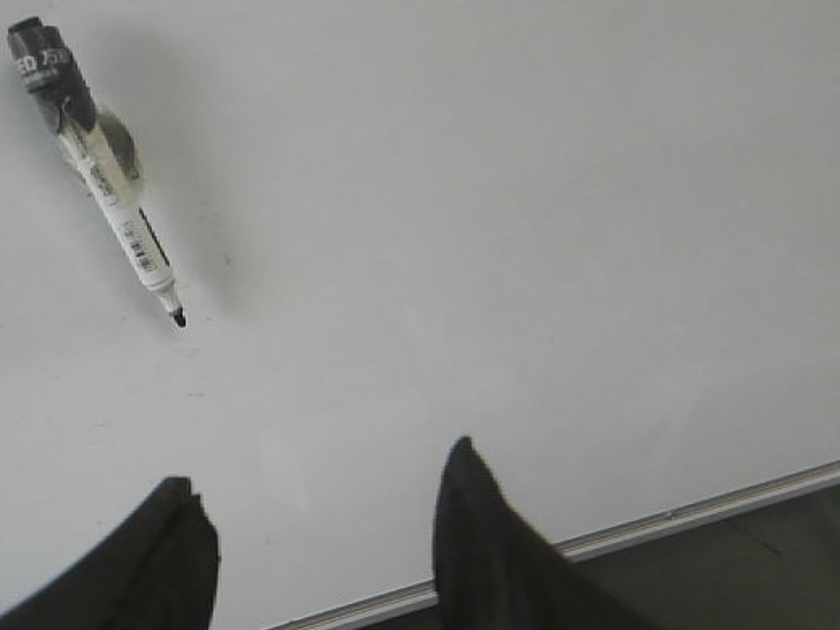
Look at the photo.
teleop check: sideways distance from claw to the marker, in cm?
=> That's 8.4 cm to the left.
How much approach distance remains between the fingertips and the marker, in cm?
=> Around 22.5 cm forward.
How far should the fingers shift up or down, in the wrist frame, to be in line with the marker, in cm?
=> It's 3.9 cm up.
